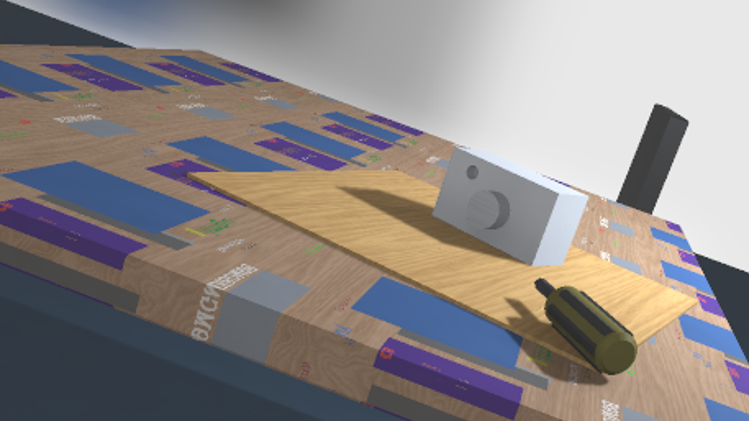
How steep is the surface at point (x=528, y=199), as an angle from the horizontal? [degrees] 90
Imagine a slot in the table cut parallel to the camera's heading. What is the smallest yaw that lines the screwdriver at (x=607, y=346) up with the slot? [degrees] 19
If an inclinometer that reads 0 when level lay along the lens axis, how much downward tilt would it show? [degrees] 12
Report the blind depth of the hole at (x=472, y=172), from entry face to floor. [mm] 10
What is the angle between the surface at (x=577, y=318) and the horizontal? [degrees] 67
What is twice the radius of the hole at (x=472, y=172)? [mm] 11
